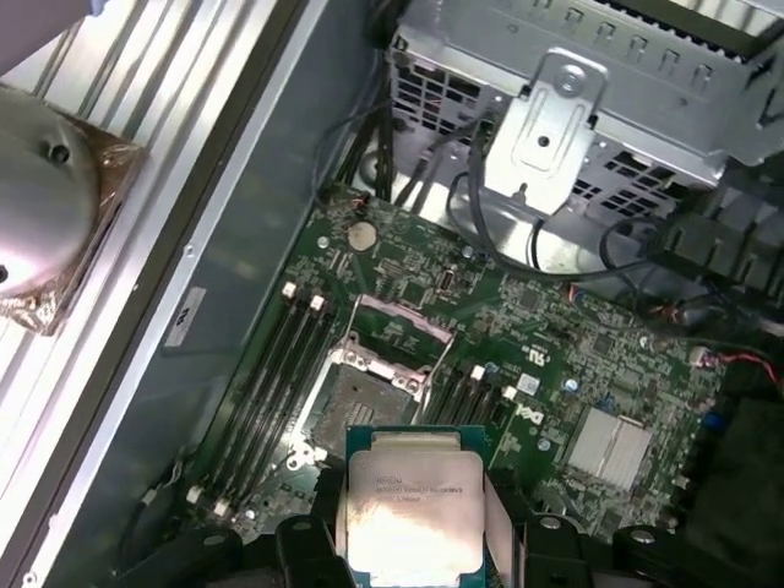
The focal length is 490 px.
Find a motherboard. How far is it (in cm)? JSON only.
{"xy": [390, 325], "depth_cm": 33.5}
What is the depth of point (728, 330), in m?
0.321
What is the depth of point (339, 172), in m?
0.356
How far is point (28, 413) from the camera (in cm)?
35.6
